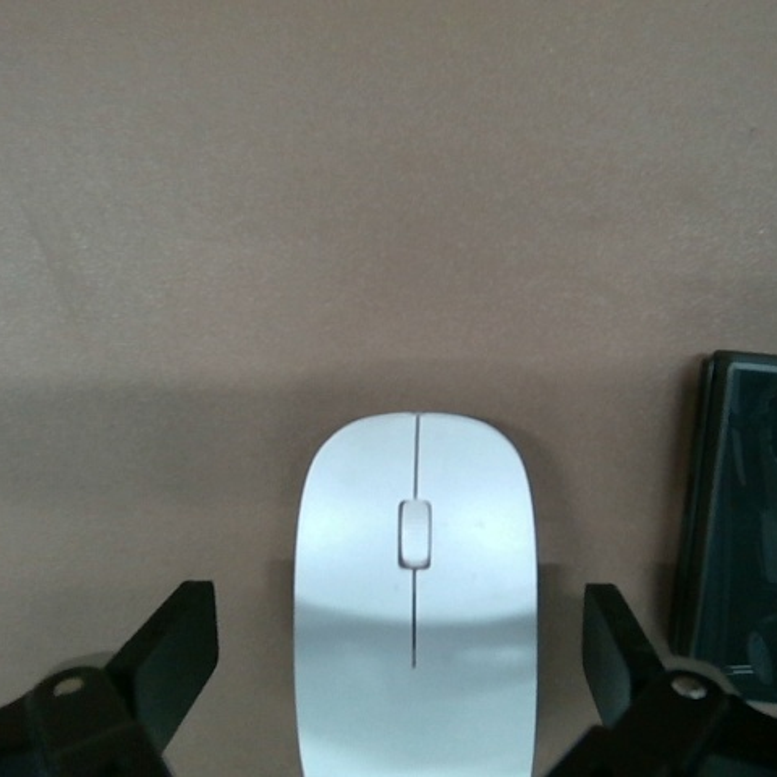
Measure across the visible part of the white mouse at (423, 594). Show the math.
Real span ≈ 5.4 cm
Endpoints: (295, 594), (536, 594)
Span in the image = 536 - 295 = 241 px
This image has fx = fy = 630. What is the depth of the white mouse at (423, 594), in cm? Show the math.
Depth = focal length · real span / span in the image = 630 · 5.4 / 241 = 14.1 cm
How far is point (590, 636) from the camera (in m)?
0.149
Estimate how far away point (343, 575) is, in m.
0.142
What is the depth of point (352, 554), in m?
0.142
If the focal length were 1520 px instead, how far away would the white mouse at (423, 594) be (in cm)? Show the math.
Depth = focal length · real span / span in the image = 1520 · 5.4 / 241 = 34.1 cm
